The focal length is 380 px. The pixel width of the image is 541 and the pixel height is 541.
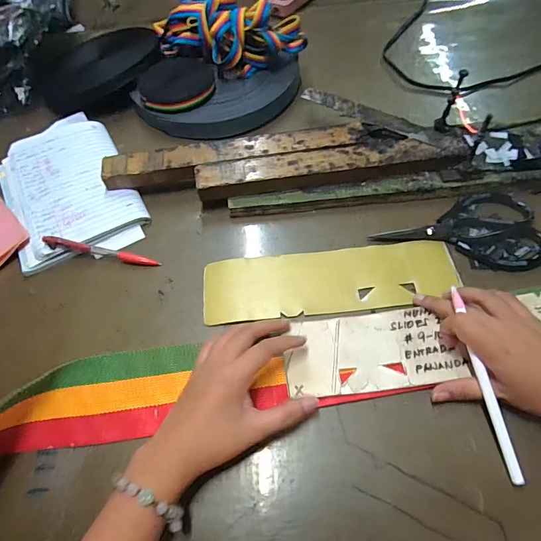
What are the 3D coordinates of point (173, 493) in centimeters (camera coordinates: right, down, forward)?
(-7.0, 16.1, 27.2)

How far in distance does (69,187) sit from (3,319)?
0.176 m

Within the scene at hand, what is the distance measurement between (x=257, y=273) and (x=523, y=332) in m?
0.254

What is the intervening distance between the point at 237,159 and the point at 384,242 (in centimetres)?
20.3

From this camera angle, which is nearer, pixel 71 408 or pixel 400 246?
pixel 71 408

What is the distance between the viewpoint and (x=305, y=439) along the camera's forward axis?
33.5 cm

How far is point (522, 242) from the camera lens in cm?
42.6

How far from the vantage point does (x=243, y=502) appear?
0.313 metres

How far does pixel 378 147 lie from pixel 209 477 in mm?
398

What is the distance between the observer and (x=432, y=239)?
432 millimetres

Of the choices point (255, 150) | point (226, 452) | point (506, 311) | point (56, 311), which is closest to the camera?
point (226, 452)

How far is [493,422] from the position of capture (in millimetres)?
321

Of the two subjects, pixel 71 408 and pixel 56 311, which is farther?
pixel 56 311

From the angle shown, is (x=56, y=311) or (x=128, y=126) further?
(x=128, y=126)

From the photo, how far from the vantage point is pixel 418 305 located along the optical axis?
1.270 feet

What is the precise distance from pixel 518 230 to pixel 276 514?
39.2cm

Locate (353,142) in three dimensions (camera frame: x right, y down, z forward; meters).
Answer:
(0.102, -0.156, 0.461)

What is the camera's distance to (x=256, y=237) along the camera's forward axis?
0.444 m

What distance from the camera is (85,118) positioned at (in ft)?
1.839

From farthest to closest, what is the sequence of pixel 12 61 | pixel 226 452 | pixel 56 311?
pixel 12 61 > pixel 56 311 > pixel 226 452

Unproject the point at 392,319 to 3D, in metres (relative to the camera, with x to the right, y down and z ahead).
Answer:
(0.123, 0.050, 0.383)

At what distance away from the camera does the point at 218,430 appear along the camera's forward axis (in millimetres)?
294

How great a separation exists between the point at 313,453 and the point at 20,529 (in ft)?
0.825
